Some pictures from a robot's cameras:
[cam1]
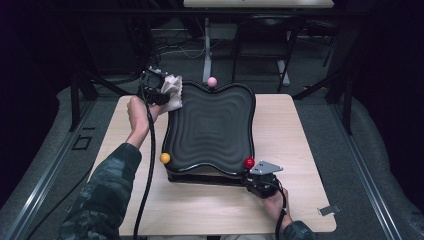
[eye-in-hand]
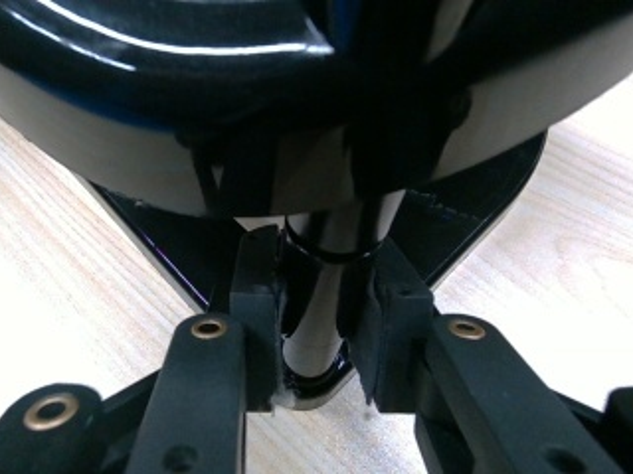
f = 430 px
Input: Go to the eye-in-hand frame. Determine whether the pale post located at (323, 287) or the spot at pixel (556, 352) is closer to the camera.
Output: the pale post located at (323, 287)
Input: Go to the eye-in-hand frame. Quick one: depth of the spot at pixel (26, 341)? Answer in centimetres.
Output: 12.5 cm
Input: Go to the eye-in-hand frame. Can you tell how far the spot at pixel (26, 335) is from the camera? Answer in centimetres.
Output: 12.6 cm
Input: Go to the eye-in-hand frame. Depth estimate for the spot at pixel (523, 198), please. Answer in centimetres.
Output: 17.8 cm
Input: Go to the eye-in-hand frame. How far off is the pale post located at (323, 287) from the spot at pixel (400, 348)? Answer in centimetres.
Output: 1.7 cm
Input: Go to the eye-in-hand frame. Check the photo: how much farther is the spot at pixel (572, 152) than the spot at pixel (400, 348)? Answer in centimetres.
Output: 11.9 cm
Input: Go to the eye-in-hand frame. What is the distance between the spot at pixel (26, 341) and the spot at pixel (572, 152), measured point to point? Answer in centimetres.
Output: 22.3 cm
